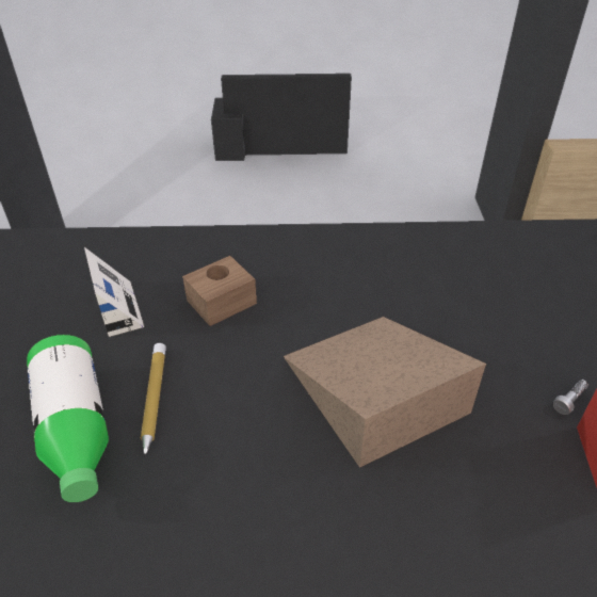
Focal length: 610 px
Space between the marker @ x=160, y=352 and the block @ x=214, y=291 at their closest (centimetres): 6
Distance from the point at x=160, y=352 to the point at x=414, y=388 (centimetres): 28
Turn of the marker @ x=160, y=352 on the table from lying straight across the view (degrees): 86
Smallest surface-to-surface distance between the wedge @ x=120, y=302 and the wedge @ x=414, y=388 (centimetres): 17
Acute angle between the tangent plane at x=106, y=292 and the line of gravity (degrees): 31
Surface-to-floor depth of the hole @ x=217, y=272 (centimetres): 2
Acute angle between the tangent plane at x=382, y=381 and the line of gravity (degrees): 65
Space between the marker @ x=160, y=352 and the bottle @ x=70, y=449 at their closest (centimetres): 3
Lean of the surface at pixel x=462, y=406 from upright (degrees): 0
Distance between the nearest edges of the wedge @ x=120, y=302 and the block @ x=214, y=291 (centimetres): 6
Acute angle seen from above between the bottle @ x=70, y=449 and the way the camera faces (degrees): 22
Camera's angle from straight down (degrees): 47
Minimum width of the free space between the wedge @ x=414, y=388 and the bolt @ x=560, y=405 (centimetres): 8
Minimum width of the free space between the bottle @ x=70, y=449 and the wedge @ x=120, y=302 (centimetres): 5
